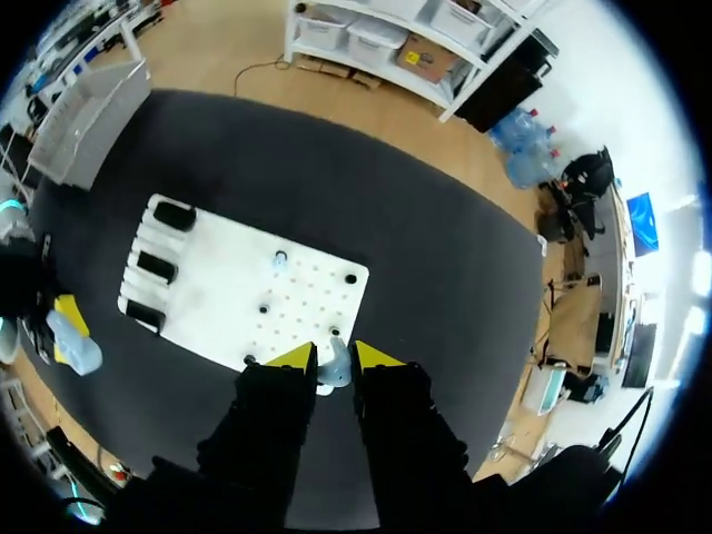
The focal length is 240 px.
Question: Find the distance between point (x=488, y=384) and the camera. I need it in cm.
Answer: Approx. 29.1 cm.

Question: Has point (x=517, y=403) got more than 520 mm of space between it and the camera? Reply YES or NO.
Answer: YES.

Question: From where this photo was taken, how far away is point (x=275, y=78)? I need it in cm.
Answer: Approx. 112.4 cm.

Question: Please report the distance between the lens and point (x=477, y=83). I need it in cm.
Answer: Approx. 90.7 cm.

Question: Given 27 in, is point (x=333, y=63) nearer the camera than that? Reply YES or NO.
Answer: NO.

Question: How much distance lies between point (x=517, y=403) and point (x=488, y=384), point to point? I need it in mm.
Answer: Approx. 1564 mm.

